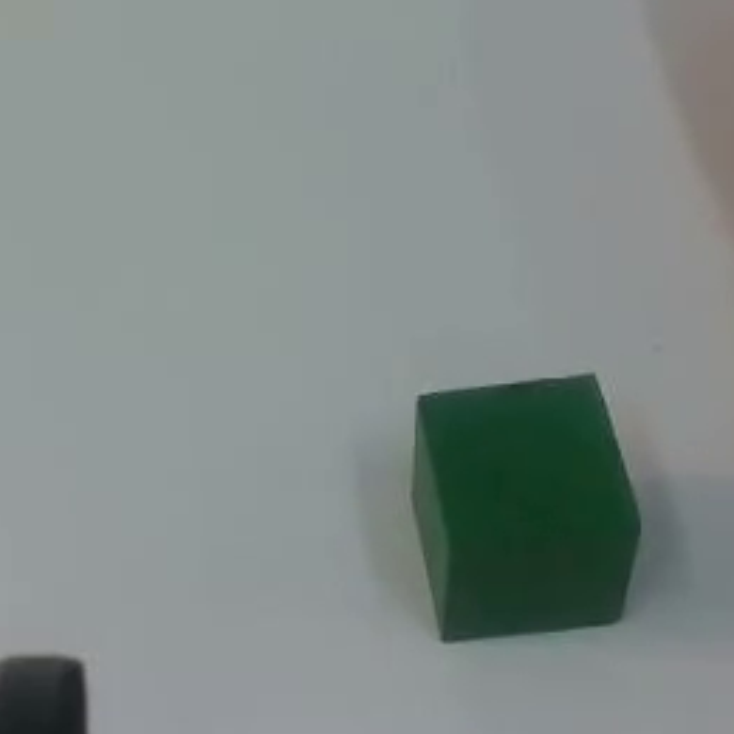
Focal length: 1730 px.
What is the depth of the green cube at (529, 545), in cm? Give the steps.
Real size ≈ 6.6 cm
Edges: (511, 385), (540, 632)
Size in the image = sqrt((540 - 511)^2 + (632 - 385)^2) = 249 px
Depth = focal length * real size / size in the image = 1730 * 6.6 / 249 = 45.9 cm
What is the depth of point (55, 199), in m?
0.595
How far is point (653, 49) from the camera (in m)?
0.615
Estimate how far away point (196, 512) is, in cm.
50.5
